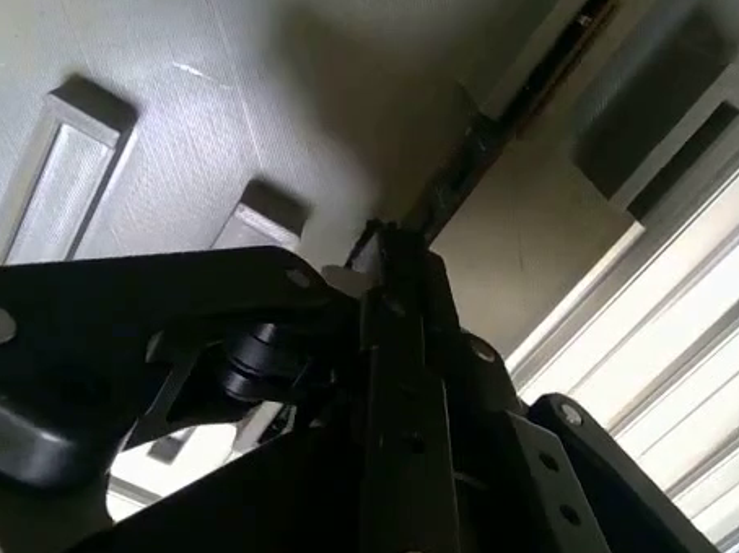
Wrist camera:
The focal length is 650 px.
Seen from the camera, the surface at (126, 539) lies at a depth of 62 mm.
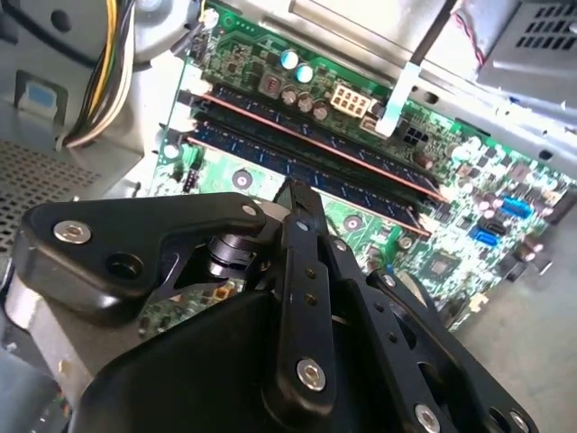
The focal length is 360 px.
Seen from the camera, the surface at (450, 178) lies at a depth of 215 mm.
